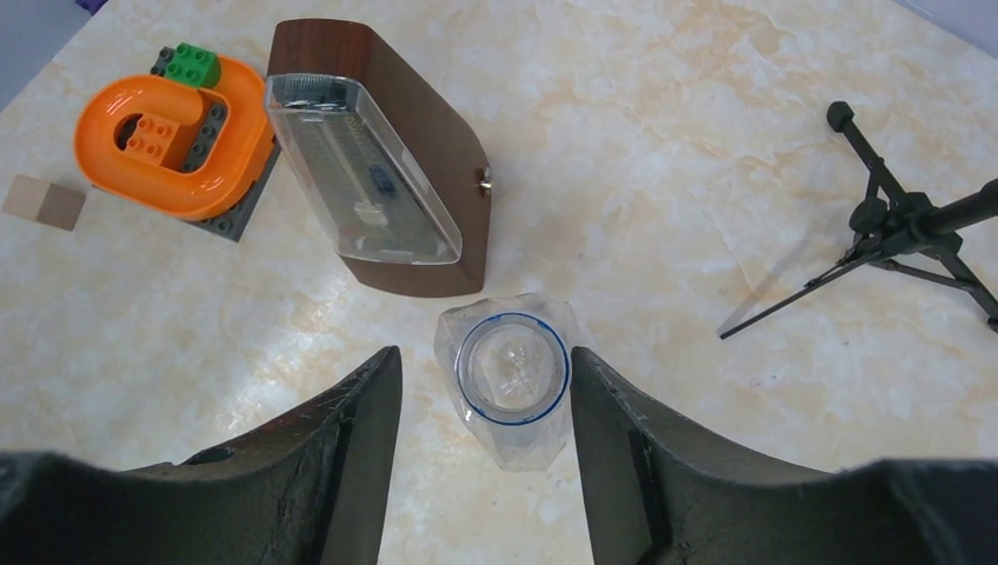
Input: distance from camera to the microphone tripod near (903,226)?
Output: 28 centimetres
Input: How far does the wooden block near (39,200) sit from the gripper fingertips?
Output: 41 centimetres
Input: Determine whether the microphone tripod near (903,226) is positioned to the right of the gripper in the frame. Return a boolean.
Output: true
